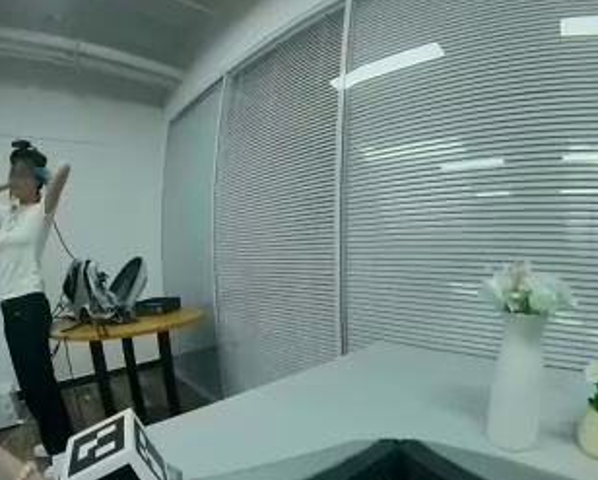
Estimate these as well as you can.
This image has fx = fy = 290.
Report the depth value at point (354, 133). [centimeters] Leave out the unit. 126.2
Report the depth value at point (486, 389). [centimeters] Leave out the unit. 54.1
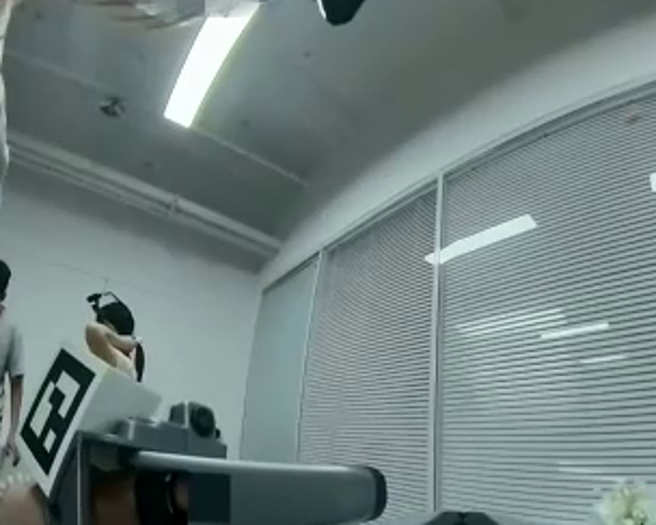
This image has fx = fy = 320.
Report the depth value at point (456, 163). [centimeters] Leave out the unit. 161.2
Report the depth value at point (654, 83). [centimeters] Leave out the unit. 83.2
